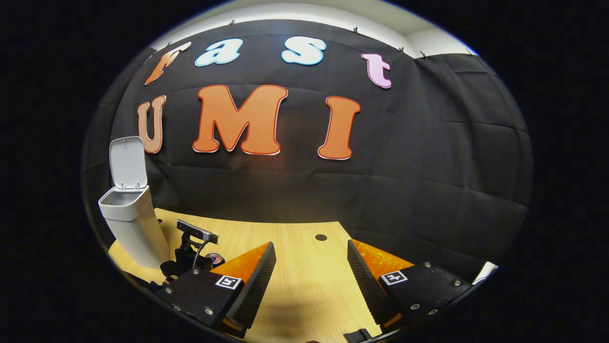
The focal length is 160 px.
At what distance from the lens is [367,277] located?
3.01 inches

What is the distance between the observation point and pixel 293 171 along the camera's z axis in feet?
2.02

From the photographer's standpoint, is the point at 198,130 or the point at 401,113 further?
the point at 401,113

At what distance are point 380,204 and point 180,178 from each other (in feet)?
3.34

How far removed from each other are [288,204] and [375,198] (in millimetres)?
442

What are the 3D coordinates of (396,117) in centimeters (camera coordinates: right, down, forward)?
(46.1, -33.1, 61.9)

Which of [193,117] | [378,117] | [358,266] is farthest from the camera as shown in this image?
[378,117]

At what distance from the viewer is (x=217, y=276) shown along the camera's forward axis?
2.60 inches

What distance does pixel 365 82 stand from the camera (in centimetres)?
53.5

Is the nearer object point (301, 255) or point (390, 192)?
point (301, 255)

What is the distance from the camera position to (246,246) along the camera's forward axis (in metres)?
0.52

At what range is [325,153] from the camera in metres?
0.61

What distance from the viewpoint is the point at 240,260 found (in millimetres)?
102

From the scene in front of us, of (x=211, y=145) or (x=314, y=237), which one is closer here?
(x=211, y=145)

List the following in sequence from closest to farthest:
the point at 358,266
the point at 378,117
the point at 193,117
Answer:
the point at 358,266
the point at 193,117
the point at 378,117

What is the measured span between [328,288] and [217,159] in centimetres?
65.9

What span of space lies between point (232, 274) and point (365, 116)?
2.332 feet

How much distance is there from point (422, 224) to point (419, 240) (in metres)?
0.14

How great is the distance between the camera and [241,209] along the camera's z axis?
0.65 meters

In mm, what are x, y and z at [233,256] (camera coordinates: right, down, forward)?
(-262, 336, 439)

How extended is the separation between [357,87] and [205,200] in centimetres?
90.1

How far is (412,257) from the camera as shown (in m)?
0.67

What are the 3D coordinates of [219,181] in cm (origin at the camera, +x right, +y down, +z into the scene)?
(-36.2, 2.9, 57.3)
